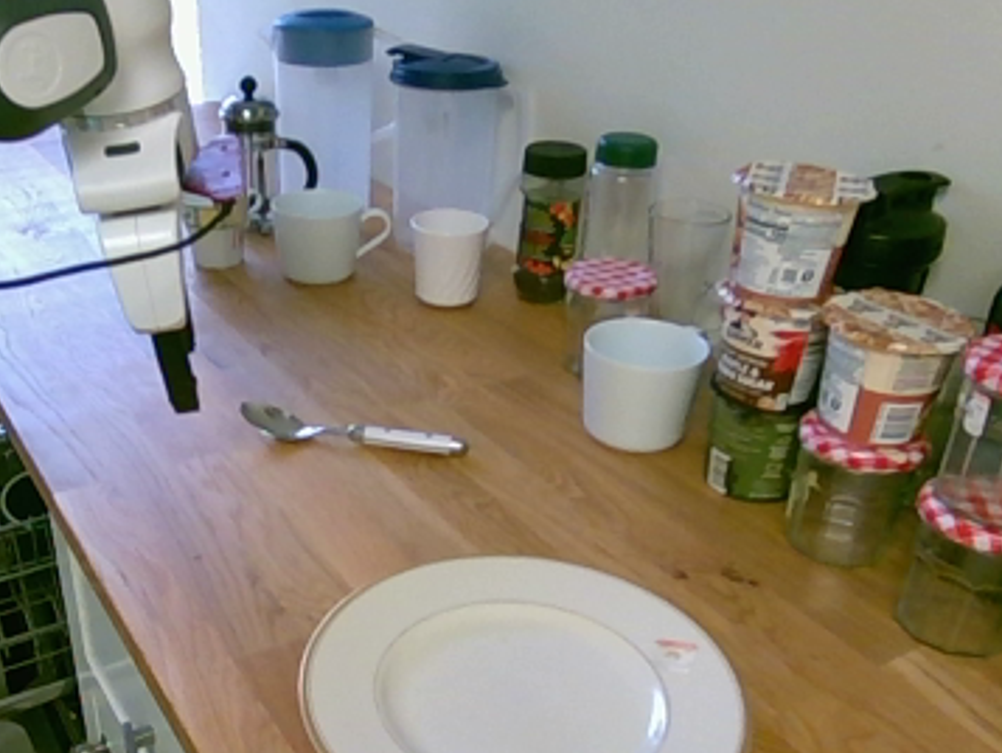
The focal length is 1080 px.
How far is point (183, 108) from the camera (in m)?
0.690
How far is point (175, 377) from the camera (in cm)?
77.6
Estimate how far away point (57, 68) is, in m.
0.598
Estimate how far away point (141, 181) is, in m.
0.653
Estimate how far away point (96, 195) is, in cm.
65.3
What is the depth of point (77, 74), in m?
0.607
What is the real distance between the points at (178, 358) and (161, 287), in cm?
8.8
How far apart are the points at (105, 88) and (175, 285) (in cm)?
12.0
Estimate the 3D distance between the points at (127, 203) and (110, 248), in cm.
3.0
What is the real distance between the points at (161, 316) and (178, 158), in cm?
9.7
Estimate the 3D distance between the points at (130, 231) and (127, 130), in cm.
6.5
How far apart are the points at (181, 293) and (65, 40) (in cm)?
15.9
